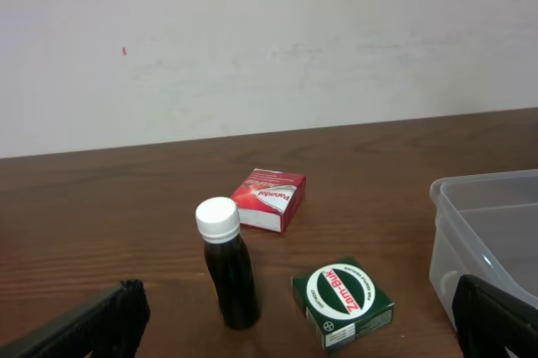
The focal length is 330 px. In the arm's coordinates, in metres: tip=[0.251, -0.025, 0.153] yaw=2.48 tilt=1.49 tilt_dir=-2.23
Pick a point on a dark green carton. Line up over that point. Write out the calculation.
Dark green carton: at (346, 306)
Where the gripper would land: below the image
Error right in the image ≈ 0.037 m
Error up in the image ≈ 0.099 m
Image right, in the arm's axes = (cos(yaw), sin(yaw)) = (cos(2.48), sin(2.48)) = (-0.789, 0.614)
Image up, in the arm's axes = (-sin(yaw), cos(yaw)) = (-0.614, -0.789)
Move = error right × image right + error up × image up = 0.037 × (-0.789, 0.614) + 0.099 × (-0.614, -0.789) = (-0.090, -0.055) m
Goal = tip + move = (0.251, -0.025) + (-0.090, -0.055) = (0.161, -0.080) m
Length of the move = √((-0.090)² + (-0.055)²) = 0.105 m
Already lined up (within 0.02 m)? 0.105 ≥ 0.02, so no
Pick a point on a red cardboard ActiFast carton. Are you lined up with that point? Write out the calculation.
Red cardboard ActiFast carton: at (268, 195)
Where the gripper would land: below the image
Error right in the image ≈ -0.033 m
Error up in the image ≈ 0.247 m
Image right, in the arm's axes = (cos(yaw), sin(yaw)) = (cos(2.48), sin(2.48)) = (-0.789, 0.614)
Image up, in the arm's axes = (-sin(yaw), cos(yaw)) = (-0.614, -0.789)
Move = error right × image right + error up × image up = -0.033 × (-0.789, 0.614) + 0.247 × (-0.614, -0.789) = (-0.126, -0.215) m
Goal = tip + move = (0.251, -0.025) + (-0.126, -0.215) = (0.125, -0.240) m
Length of the move = √((-0.126)² + (-0.215)²) = 0.249 m
Lined up (within 0.02 m)? 0.249 ≥ 0.02, so no
